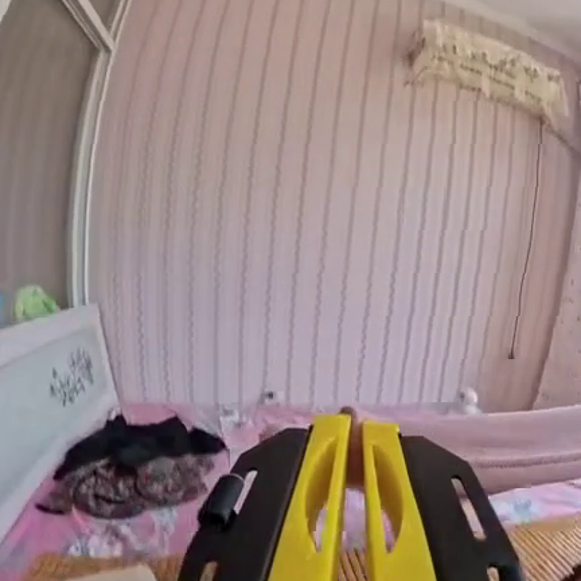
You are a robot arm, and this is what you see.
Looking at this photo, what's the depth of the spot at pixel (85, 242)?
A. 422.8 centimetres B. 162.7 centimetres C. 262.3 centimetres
B.
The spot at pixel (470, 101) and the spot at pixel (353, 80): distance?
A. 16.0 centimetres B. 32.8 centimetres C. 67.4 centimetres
C.
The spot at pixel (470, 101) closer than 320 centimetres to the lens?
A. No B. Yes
B.
